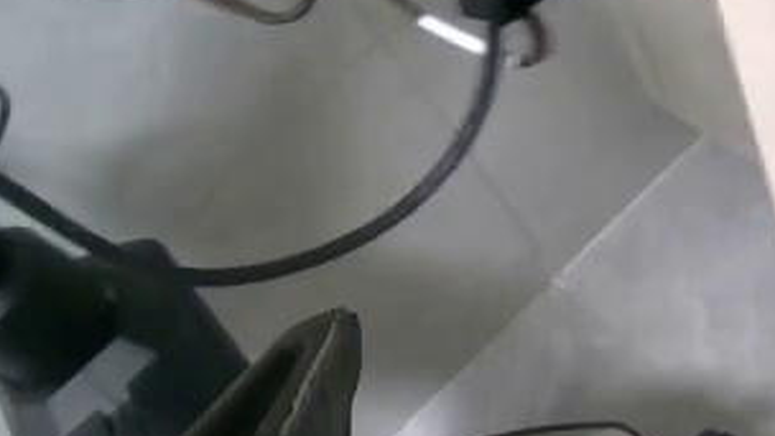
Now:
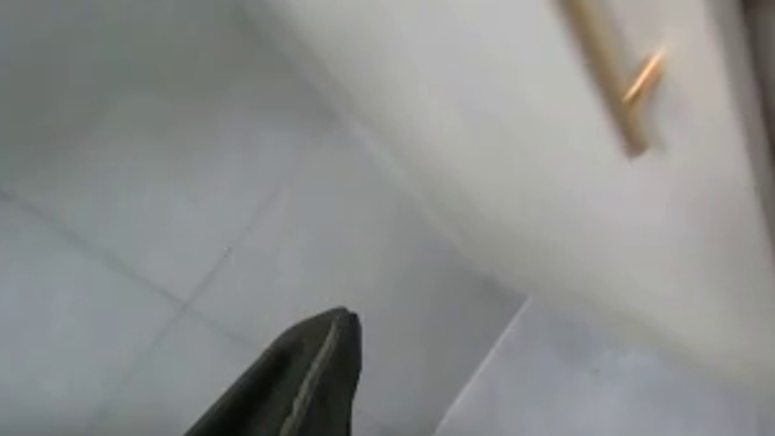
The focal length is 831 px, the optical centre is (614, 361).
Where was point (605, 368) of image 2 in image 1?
[757, 220]
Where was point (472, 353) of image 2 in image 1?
[630, 181]
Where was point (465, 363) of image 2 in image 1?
[620, 190]
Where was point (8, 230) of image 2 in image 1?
out of view
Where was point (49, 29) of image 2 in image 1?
out of view
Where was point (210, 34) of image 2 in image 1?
out of view
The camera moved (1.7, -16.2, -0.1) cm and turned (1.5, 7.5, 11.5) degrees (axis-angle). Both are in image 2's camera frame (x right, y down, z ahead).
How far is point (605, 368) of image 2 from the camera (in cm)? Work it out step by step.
In image 1: (757, 220)
Lens distortion: small
Corrected for the turn = (757, 220) rotated by (-1.5, -7.5, -11.5) degrees = (619, 229)
Shift in y = 229 - 368 = -139 px
Pixels from centre = 229 - 361 = -132 px
Depth = (focal length · move down - pixels from centre · move ahead) / shift = (831 · (-16.2) - (-132) · (-0.1)) / (-139) = (-13462.2 - 13.2) / (-139) = -13475.4 / (-139) = 96.9 cm
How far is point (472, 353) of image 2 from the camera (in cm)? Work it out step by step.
In image 1: (630, 181)
Lens distortion: small
Corrected for the turn = (630, 181) rotated by (-1.5, -7.5, -11.5) degrees = (487, 213)
Shift in y = 213 - 353 = -140 px
Pixels from centre = 213 - 361 = -148 px
Depth = (focal length · move down - pixels from centre · move ahead) / shift = (831 · (-16.2) - (-148) · (-0.1)) / (-140) = (-13462.2 - 14.8) / (-140) = -13477 / (-140) = 96.3 cm
